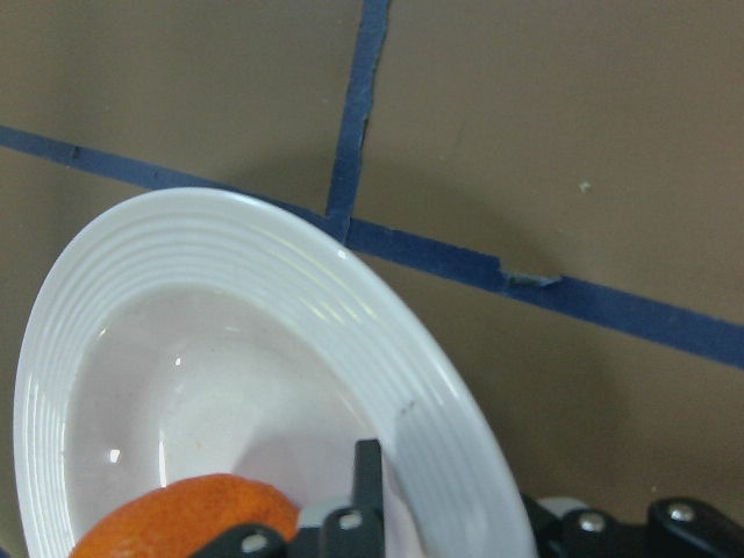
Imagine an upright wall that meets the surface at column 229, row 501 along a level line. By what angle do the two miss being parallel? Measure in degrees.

15 deg

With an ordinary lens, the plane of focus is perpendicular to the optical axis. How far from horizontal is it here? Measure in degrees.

31 deg

